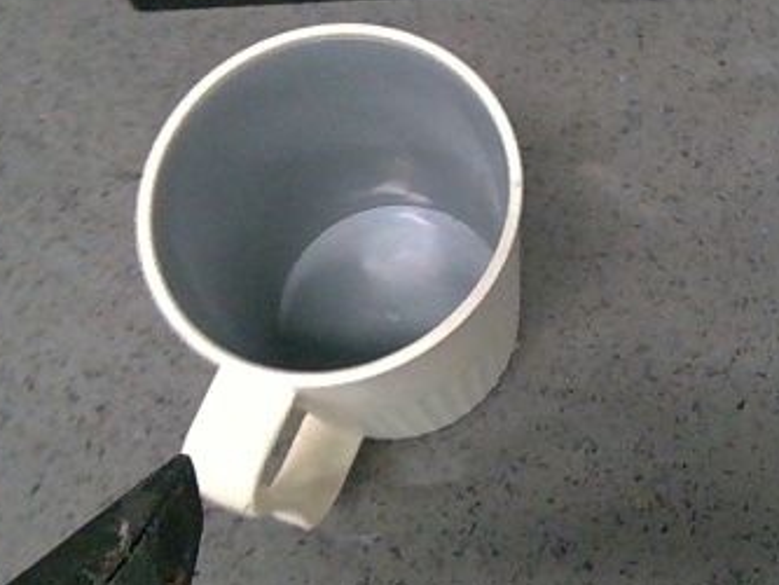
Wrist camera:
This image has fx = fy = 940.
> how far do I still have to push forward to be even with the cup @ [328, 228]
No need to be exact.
7 in.
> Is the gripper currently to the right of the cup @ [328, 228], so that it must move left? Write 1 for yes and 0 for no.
1
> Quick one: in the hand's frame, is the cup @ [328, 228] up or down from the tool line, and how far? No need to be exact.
Down: 3 in.
